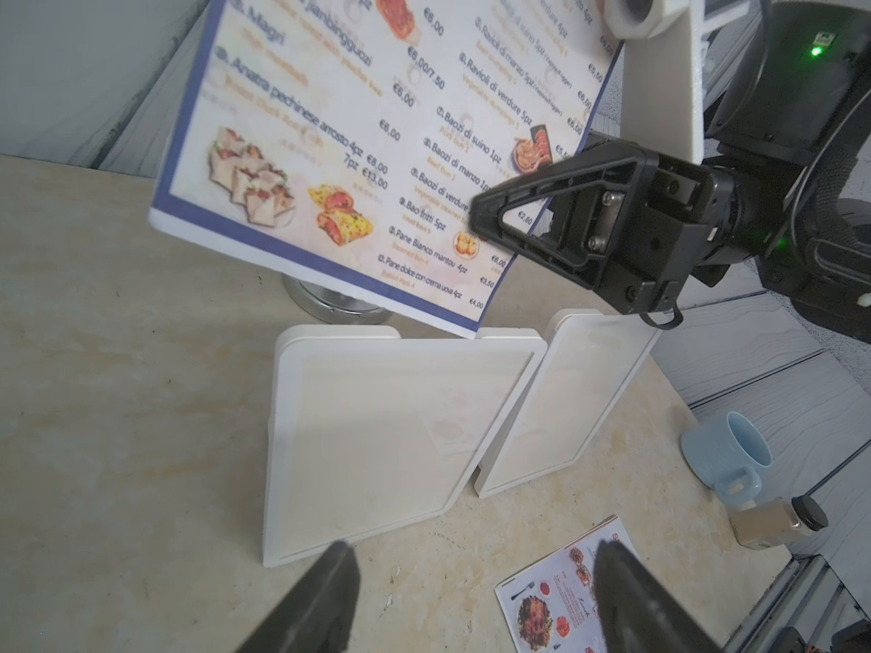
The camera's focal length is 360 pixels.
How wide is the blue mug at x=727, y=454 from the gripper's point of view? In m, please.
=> ~0.12 m
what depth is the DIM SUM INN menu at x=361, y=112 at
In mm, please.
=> ~127 mm
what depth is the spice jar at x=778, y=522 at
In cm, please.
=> ~51 cm
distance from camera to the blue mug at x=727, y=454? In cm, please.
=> ~55 cm
